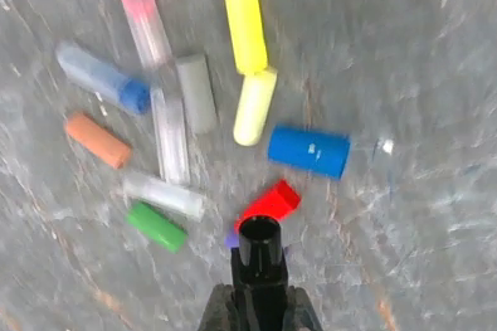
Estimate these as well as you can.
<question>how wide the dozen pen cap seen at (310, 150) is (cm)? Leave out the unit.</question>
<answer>1.6</answer>
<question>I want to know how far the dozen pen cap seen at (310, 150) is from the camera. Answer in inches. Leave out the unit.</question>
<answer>8.5</answer>
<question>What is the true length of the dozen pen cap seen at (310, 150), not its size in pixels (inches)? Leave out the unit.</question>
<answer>1.3</answer>
